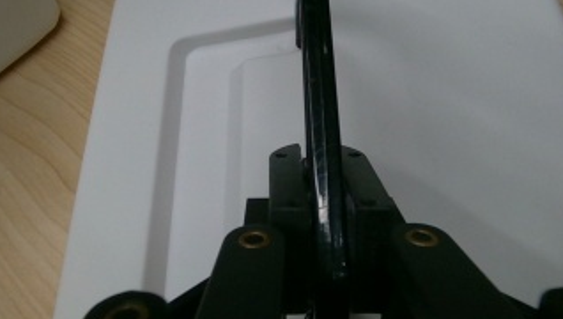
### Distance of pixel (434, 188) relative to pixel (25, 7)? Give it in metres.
0.213

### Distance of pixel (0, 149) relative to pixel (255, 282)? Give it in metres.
0.202

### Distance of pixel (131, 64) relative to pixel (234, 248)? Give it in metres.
0.150

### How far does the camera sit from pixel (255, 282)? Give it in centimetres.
6.1

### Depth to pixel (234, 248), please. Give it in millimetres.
69

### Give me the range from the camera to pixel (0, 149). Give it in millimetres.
201

